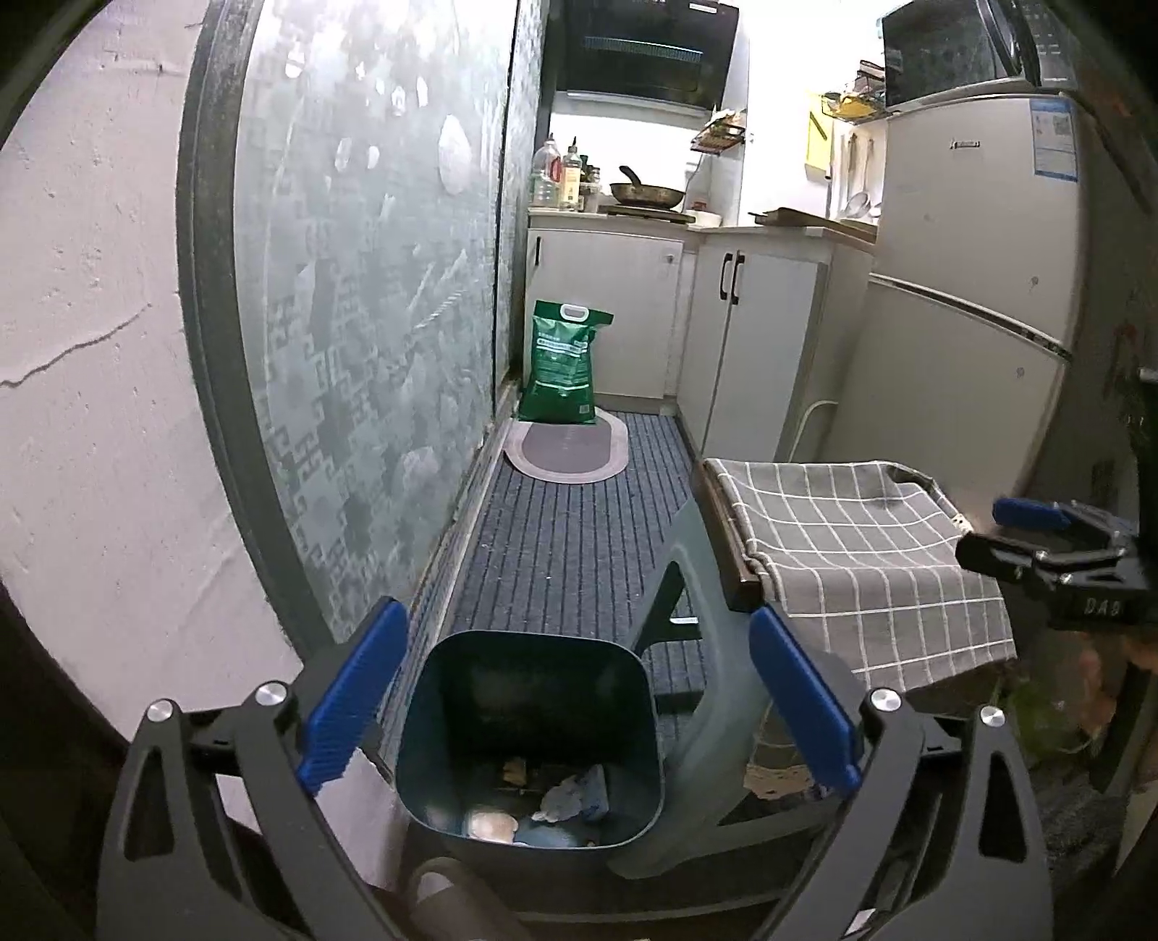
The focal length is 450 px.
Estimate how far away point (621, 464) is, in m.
1.340
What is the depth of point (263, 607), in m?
0.221
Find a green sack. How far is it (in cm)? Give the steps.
Position in the image: (561, 393)
Opposite edges: (556, 423), (574, 305)
Apparent span = sqrt((574 - 556)^2 + (423 - 305)^2) = 119 px
True span: about 42.3 cm
Depth = focal length * true span / apparent span = 450 * 42.3 / 119 = 160.0 cm
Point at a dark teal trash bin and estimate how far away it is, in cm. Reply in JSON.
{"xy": [561, 703], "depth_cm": 47.7}
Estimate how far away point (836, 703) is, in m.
0.068
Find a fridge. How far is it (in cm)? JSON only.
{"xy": [950, 390], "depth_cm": 38.5}
